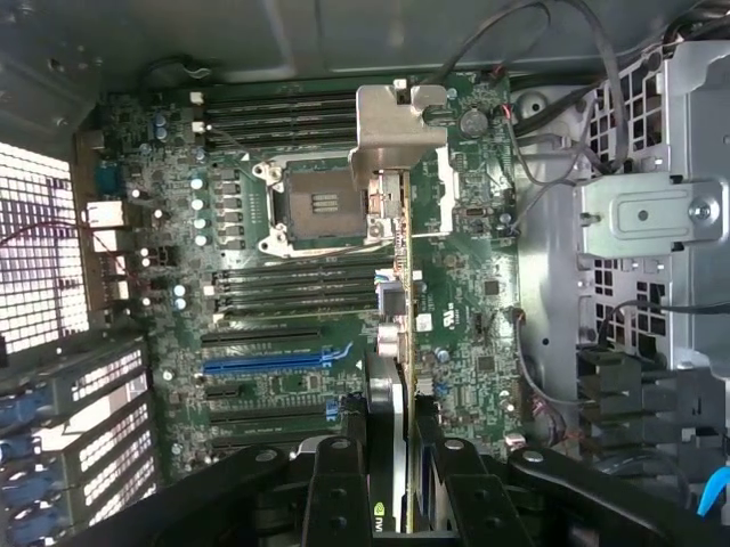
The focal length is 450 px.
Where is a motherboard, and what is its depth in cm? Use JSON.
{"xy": [265, 293], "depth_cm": 33.5}
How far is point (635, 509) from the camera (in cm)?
8.1
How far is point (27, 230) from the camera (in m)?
0.248
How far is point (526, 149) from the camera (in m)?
0.350
